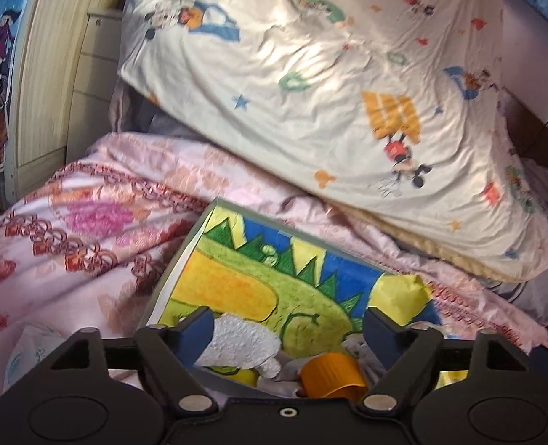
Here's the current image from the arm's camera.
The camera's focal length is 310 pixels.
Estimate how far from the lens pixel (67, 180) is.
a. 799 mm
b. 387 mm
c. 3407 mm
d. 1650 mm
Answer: b. 387 mm
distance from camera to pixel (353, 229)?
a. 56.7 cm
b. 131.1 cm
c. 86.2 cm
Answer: a. 56.7 cm
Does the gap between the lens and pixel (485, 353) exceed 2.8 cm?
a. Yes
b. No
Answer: a. Yes
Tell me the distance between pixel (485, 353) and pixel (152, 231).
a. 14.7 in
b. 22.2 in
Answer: a. 14.7 in
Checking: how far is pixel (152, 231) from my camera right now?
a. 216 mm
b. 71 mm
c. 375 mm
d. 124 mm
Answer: c. 375 mm
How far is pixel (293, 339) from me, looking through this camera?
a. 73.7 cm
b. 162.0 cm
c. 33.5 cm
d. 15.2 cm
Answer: c. 33.5 cm
